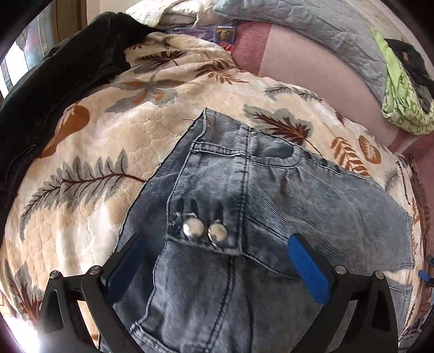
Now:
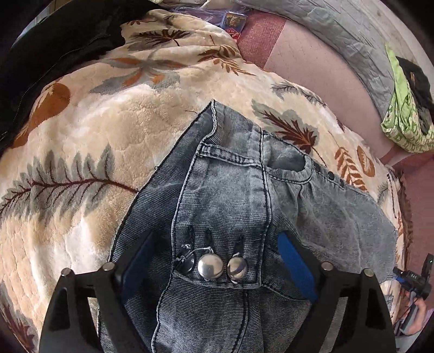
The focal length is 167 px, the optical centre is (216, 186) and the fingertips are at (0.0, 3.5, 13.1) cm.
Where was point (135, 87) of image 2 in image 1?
[142, 105]
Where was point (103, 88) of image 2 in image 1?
[116, 108]
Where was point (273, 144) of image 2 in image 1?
[261, 139]
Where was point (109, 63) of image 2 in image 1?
[119, 87]
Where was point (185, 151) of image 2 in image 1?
[182, 150]
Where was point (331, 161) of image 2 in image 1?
[326, 150]
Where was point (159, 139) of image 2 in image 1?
[162, 143]
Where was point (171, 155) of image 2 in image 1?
[171, 154]
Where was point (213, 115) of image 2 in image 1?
[204, 119]
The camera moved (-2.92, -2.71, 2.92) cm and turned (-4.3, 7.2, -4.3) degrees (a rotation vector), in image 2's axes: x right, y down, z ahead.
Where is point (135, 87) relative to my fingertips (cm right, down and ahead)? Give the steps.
In image 1: (142, 105)
Lens distortion: too large to triangulate
Depth by eye ≈ 13.7 cm
Right of the camera ≈ -8.4 cm
Down from the camera ≈ -10.4 cm
From the fingertips = (right, down, depth) - fingertips = (-8.4, -10.4, 13.7) - (0.0, 3.5, 13.1) = (-8.4, -13.9, 0.6) cm
Between the fingers? no
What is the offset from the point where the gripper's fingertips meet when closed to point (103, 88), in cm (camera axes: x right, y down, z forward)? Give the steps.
In image 1: (116, 108)
Lens distortion: too large to triangulate
Depth by eye ≈ 14.6 cm
Right of the camera ≈ -14.1 cm
Down from the camera ≈ -12.3 cm
From the fingertips = (right, down, depth) - fingertips = (-14.1, -12.3, 14.6) - (0.0, 3.5, 13.1) = (-14.1, -15.8, 1.5) cm
Between the fingers? no
